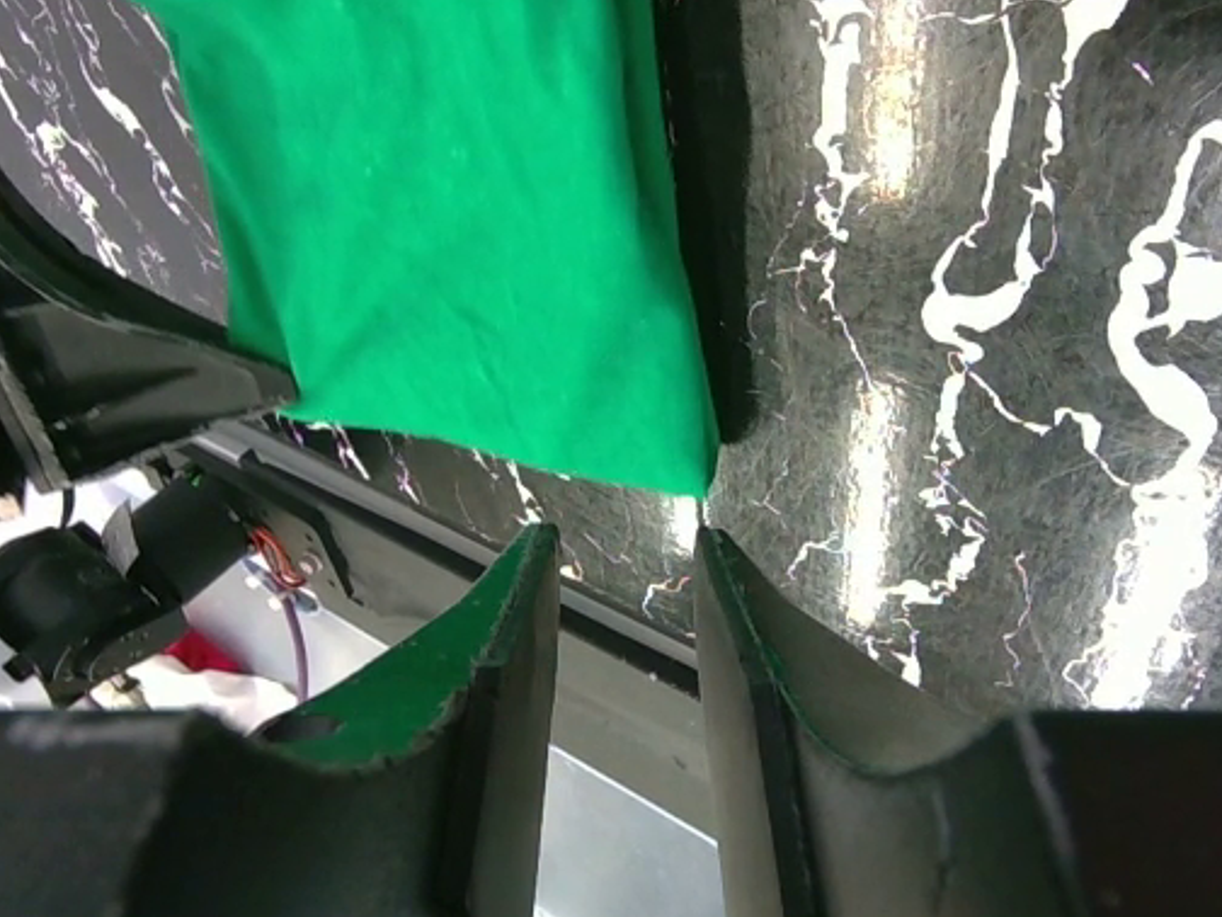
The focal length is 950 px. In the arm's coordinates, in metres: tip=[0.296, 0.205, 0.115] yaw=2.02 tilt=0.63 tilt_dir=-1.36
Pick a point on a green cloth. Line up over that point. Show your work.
Green cloth: pixel (408, 20)
Where the gripper would land: (898, 245)
Gap right in the picture ~ -0.122 m
Gap up in the picture ~ 0.034 m
Picture right, in the arm's axes = (cos(yaw), sin(yaw)) = (cos(2.02), sin(2.02)) = (-0.434, 0.901)
Picture up, in the arm's axes = (-sin(yaw), cos(yaw)) = (-0.901, -0.434)
Move = gap right * picture right + gap up * picture up = -0.122 * (-0.434, 0.901) + 0.034 * (-0.901, -0.434) = (0.022, -0.125) m
Goal = tip + move = (0.296, 0.205) + (0.022, -0.125) = (0.318, 0.080) m
Length of the move = sqrt(0.022**2 + (-0.125)**2) = 0.127 m
Lined up before moving (within 0.02 m)? 0.127 >= 0.02, so no
